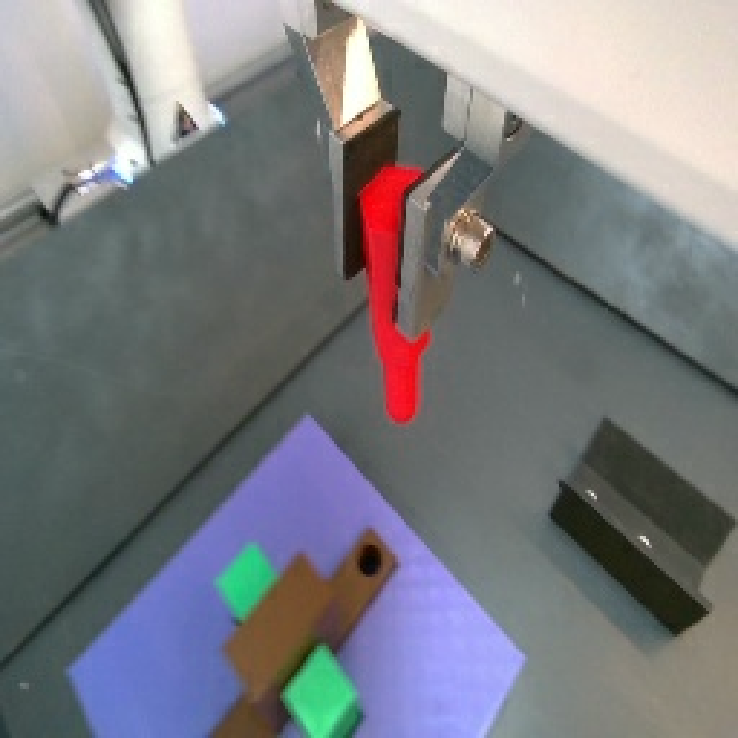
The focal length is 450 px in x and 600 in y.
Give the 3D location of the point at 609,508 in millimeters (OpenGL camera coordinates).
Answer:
(232, -96, -417)

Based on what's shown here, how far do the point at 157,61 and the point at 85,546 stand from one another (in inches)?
15.31

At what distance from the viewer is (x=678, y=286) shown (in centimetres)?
50.7

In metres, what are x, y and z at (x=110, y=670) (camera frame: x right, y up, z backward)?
(-0.177, -0.159, -0.317)

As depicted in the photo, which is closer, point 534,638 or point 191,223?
point 534,638

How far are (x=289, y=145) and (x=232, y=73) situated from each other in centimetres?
55.2

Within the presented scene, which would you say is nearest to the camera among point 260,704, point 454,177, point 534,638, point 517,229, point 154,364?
point 454,177

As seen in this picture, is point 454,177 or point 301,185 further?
point 301,185

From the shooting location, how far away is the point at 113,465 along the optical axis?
41.1 cm

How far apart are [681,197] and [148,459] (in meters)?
0.448

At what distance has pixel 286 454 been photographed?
1.309ft

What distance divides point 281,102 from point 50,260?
0.260 m

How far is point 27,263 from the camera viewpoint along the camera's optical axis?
0.377m

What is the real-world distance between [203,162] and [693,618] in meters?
0.526

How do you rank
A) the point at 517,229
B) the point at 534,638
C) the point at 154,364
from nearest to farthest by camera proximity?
the point at 534,638
the point at 154,364
the point at 517,229

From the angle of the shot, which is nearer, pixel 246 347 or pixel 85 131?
pixel 246 347

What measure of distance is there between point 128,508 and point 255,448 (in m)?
0.123

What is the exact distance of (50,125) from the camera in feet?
2.598

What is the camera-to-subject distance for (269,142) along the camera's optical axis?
490 mm

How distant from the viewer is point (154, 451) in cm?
42.9

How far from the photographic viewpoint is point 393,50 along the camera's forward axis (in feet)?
1.884

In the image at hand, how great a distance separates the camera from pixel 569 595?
388 millimetres

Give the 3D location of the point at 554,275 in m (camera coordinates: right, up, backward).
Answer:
(0.251, 0.094, -0.580)
